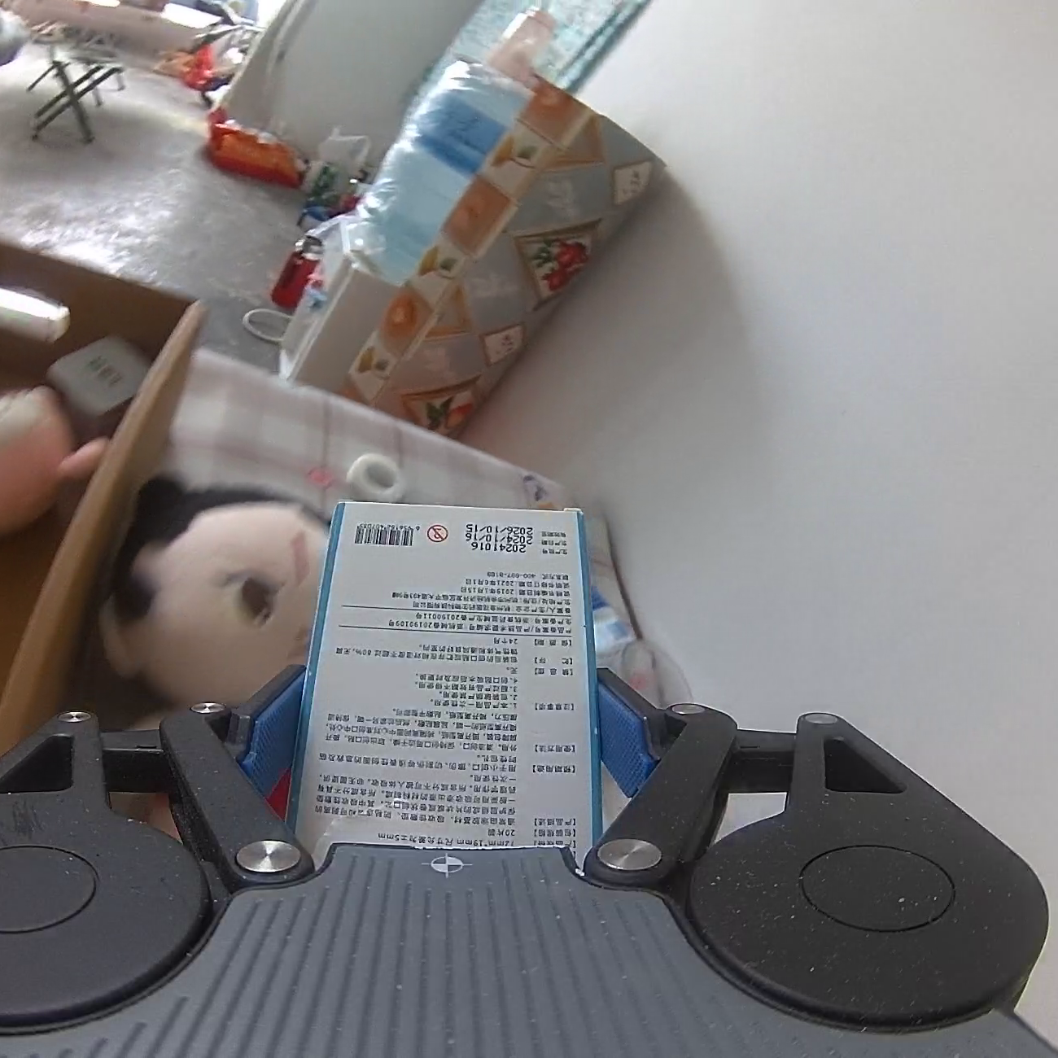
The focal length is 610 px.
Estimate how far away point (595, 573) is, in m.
0.588
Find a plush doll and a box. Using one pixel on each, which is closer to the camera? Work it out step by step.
Plush doll: pixel (210, 608), depth ≈ 23.5 cm
Box: pixel (449, 692), depth ≈ 11.7 cm
Compare the depths: 11.7 < 23.5
Answer: box
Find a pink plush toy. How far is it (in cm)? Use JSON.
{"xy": [6, 456], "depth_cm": 25.4}
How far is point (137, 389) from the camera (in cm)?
33.6
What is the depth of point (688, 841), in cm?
6.4
